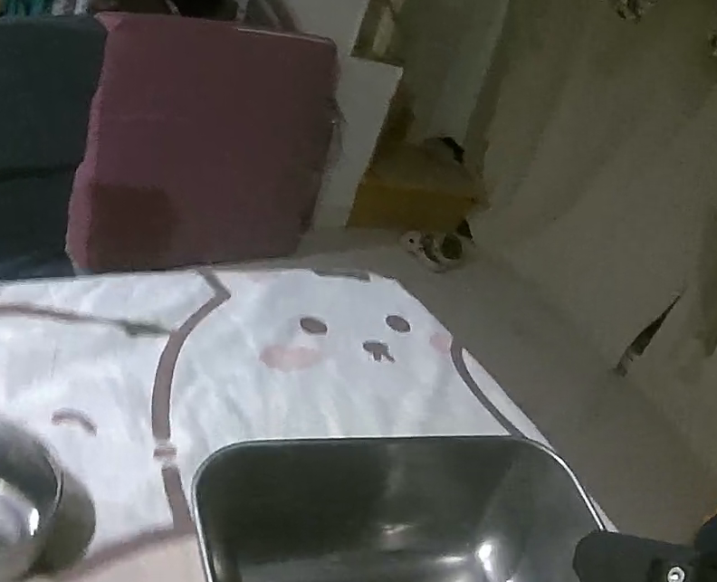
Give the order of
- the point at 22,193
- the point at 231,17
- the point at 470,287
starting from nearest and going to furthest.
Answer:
the point at 22,193 < the point at 231,17 < the point at 470,287

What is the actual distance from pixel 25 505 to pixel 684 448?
2406mm

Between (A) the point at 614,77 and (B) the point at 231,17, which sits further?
(A) the point at 614,77

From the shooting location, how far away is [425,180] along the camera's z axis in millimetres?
2855

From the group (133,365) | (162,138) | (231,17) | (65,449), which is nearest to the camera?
(65,449)

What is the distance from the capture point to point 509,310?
2.565 m

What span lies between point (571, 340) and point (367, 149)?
1.052m

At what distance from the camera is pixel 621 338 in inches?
97.74

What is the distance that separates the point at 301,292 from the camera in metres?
0.578

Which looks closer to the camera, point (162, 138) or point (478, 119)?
point (162, 138)

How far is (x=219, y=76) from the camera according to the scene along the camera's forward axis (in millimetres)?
1753

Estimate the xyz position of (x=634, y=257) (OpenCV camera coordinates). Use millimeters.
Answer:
(1051, -180, 2450)

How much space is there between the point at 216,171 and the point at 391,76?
79.7 cm

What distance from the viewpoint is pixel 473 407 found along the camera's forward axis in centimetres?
52.8

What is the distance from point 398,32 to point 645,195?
105.5 cm

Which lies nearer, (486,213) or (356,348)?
(356,348)

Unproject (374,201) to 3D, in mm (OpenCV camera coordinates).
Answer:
(69, -357, 2673)

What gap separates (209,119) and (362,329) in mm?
1399

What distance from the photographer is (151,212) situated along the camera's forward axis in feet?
6.050

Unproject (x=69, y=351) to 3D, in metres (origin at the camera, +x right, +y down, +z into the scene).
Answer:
(-0.191, 0.035, 0.420)

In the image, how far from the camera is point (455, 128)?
3.149 m

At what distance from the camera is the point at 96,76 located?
94.2 cm

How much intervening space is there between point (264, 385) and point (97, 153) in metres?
1.376
